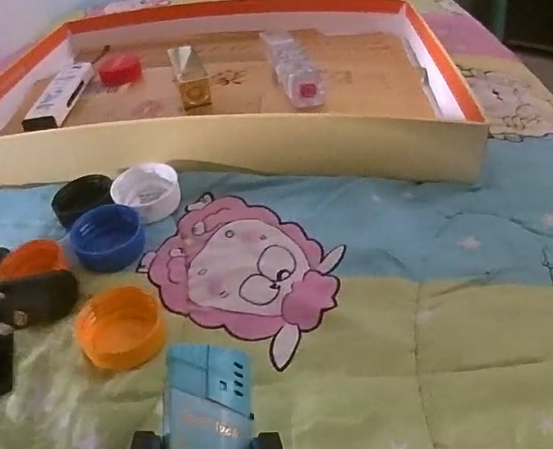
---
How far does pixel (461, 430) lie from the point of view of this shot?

Depth: 0.135 m.

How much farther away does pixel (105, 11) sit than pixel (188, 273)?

The gap is 0.377 m.

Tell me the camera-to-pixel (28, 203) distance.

Approximately 0.235 m.

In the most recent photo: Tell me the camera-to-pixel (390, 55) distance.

That's 0.355 m.

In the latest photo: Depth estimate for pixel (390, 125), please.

It's 0.217 m away.

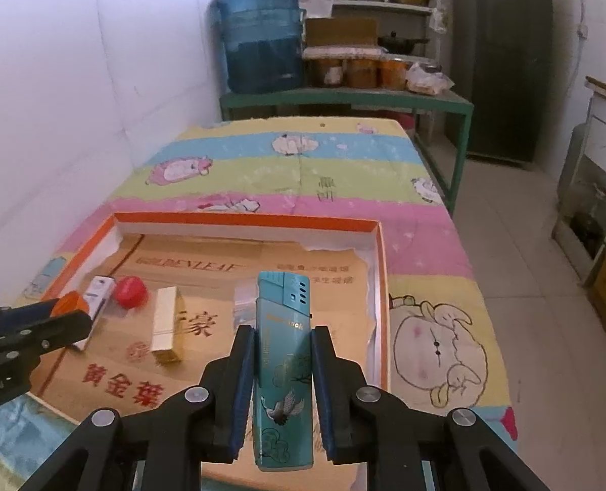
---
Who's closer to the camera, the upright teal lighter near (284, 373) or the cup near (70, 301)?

The upright teal lighter is closer to the camera.

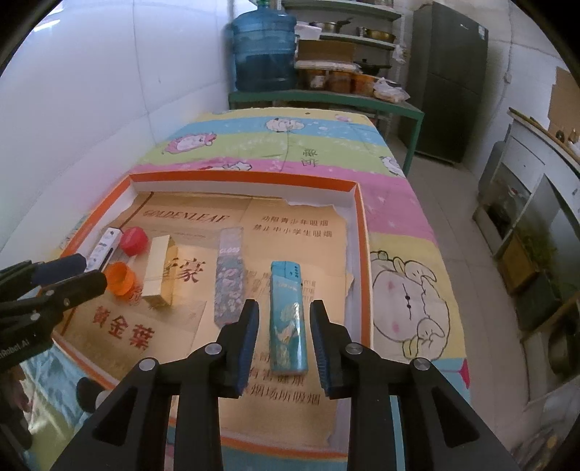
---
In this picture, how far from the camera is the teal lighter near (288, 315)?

Its depth is about 0.141 m.

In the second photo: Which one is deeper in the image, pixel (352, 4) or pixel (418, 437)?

I'd go with pixel (352, 4).

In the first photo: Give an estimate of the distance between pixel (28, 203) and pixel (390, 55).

It's about 0.267 m.

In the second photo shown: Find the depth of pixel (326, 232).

Depth: 0.293 m.

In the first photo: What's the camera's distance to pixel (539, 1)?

The depth is 1.764 m.

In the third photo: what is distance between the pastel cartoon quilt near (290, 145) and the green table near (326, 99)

Approximately 0.567 m.

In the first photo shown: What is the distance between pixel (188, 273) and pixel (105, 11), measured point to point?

Just about 0.507 m.

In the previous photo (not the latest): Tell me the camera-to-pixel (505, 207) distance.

Roughly 1.331 m.

